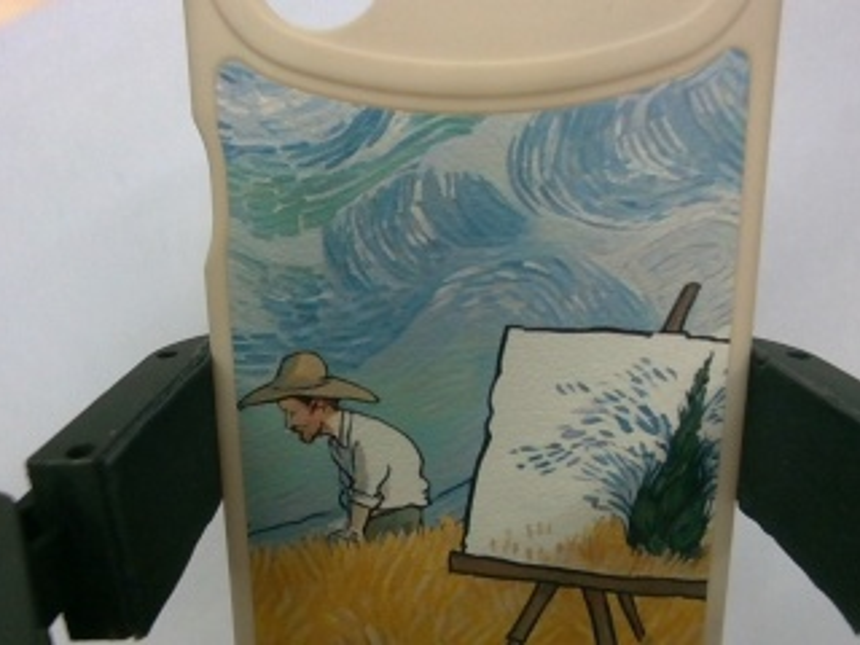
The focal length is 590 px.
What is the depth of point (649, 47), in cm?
6.9
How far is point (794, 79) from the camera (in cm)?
23.0
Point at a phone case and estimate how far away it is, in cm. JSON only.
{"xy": [490, 157], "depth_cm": 7.2}
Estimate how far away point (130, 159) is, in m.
0.23
